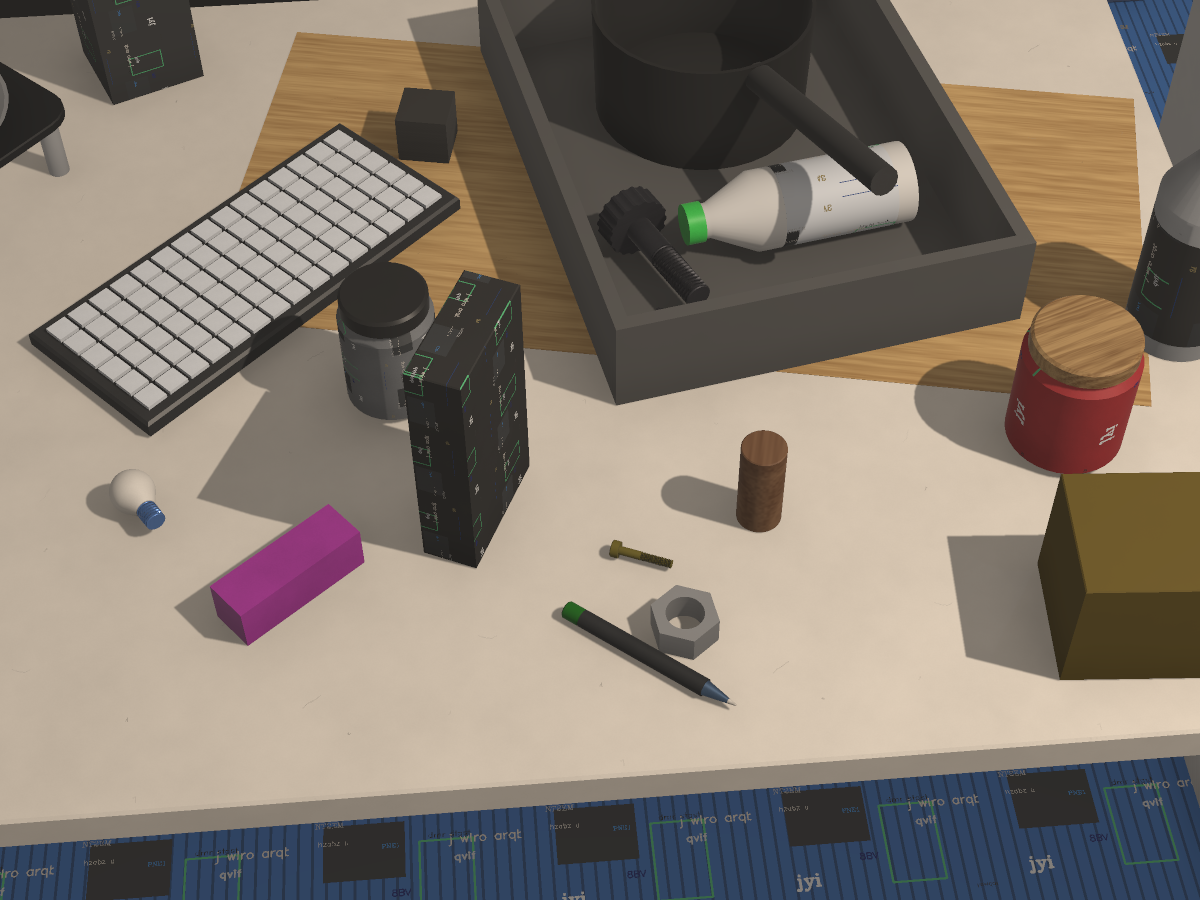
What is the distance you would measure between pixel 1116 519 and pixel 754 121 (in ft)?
1.518

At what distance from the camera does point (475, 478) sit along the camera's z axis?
4.063 feet

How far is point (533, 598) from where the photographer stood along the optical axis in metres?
1.280

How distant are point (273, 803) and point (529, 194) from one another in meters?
0.542

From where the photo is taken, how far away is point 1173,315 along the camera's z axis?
1.376 m

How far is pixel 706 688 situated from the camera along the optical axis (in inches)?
48.15

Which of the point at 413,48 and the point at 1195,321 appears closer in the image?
the point at 1195,321

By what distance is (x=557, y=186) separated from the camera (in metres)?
1.425

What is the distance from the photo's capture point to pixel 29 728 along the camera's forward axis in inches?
48.01

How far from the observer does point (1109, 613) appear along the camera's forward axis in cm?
118.3

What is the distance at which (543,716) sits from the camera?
122.3cm

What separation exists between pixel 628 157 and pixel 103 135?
41.1 centimetres

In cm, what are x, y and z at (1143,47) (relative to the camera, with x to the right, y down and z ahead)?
(71.0, -52.6, 262.6)

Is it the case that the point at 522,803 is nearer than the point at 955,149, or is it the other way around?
the point at 522,803

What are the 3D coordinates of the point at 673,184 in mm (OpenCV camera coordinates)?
(56, -201, 1524)

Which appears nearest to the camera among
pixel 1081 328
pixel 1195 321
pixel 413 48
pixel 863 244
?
pixel 1081 328

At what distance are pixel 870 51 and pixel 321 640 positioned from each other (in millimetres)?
669
